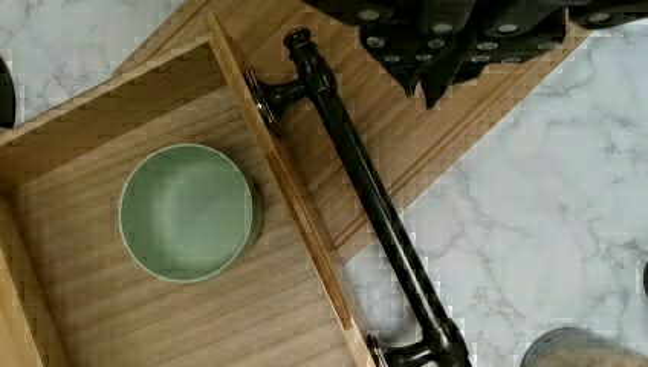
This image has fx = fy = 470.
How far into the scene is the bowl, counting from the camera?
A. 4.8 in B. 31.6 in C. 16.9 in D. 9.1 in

C.

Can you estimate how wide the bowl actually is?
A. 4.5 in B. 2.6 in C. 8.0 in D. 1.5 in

A.

